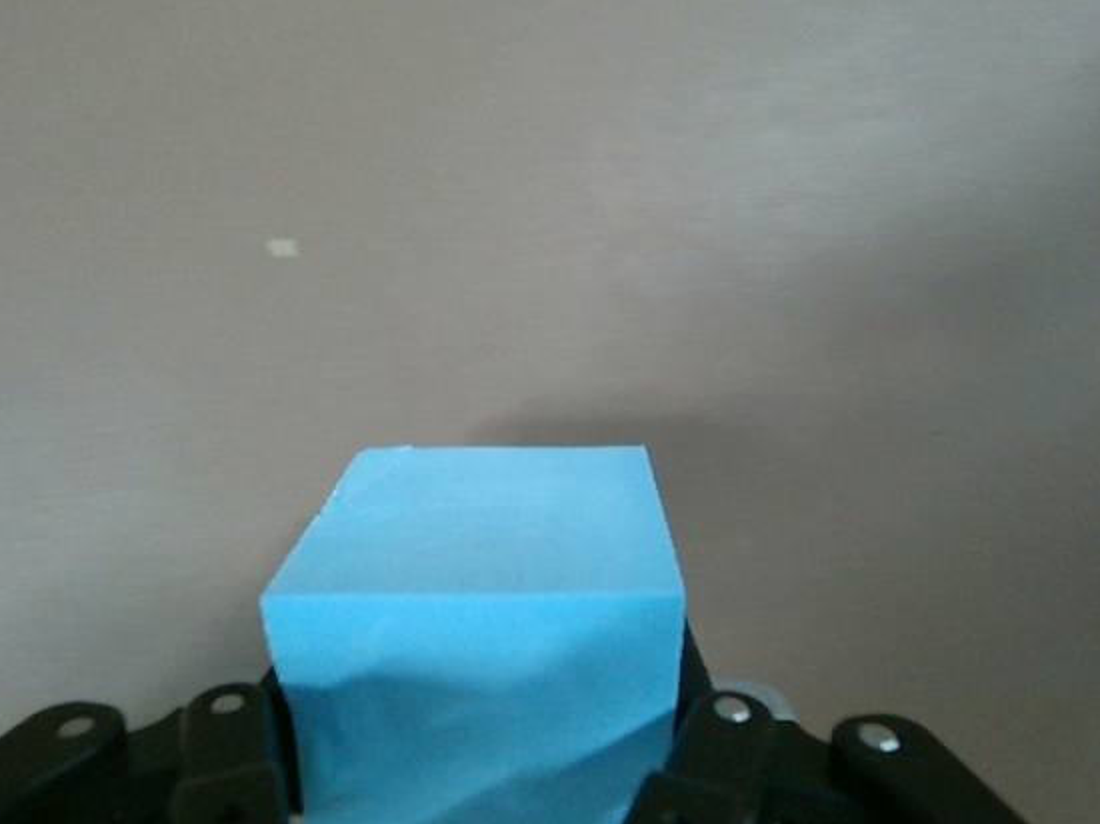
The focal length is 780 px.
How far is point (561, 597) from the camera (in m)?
0.108
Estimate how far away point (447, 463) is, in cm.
15.1
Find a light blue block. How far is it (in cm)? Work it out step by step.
Location: (475, 617)
Edges: (269, 645), (681, 645)
Size in pixels = 681 - 269 = 412 px
Actual size ≈ 5.9 cm
Depth = focal length × actual size / size in pixels = 780 × 5.9 / 412 = 11.2 cm
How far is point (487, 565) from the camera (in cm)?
11.6
